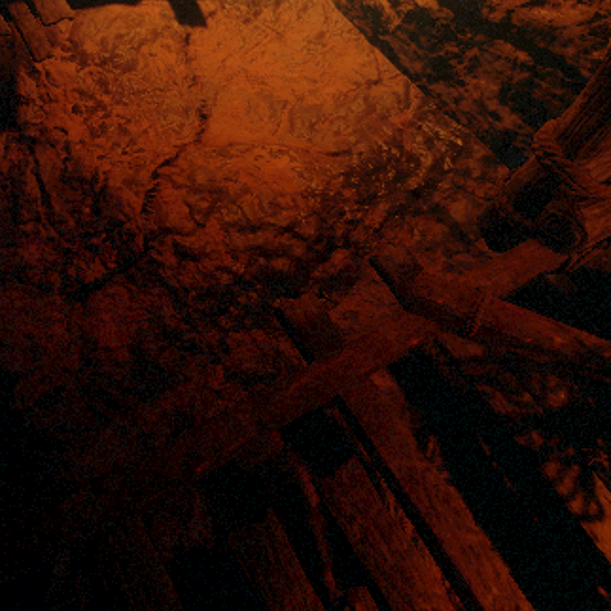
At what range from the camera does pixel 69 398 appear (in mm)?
3285

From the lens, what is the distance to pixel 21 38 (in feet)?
13.6

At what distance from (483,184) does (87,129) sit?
303 centimetres

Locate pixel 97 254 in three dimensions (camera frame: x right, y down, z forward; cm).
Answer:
(-135, -33, 375)

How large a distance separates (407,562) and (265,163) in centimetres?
266

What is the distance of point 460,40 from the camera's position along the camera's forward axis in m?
4.58

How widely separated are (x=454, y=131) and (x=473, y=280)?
1905 mm

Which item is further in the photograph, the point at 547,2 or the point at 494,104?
the point at 494,104

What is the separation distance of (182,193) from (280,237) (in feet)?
2.40

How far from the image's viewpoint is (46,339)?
3437mm

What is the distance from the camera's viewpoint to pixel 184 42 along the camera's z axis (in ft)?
15.9

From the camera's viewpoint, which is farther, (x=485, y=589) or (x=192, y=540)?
(x=192, y=540)

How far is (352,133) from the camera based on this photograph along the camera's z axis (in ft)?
15.8

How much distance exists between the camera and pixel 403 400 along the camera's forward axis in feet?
12.3

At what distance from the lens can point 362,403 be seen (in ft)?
10.7

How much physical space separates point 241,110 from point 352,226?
4.62ft

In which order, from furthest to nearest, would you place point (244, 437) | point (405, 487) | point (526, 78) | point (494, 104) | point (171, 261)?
point (494, 104) > point (526, 78) > point (171, 261) > point (405, 487) > point (244, 437)

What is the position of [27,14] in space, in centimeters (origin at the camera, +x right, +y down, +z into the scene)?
(-209, -219, 403)

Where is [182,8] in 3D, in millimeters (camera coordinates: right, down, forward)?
(-1077, -2620, 4914)

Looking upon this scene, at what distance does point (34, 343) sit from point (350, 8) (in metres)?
4.07

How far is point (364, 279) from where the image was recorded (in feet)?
13.7

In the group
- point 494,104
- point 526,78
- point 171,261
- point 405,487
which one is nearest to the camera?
point 405,487

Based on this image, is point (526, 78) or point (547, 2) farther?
point (526, 78)
